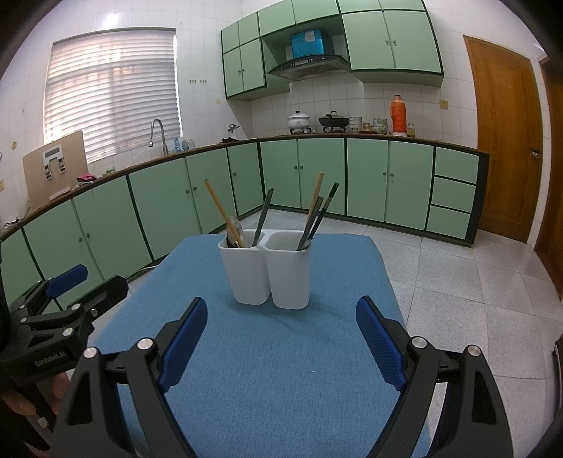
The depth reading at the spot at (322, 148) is 1.7 metres.
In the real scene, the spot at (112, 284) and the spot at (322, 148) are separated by 1.9 metres, point to point.
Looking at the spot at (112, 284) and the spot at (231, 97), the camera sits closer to the spot at (112, 284).
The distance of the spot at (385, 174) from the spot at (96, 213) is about 2.1 metres.
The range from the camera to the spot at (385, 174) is 1.5 metres.
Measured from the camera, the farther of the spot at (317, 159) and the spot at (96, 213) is the spot at (317, 159).
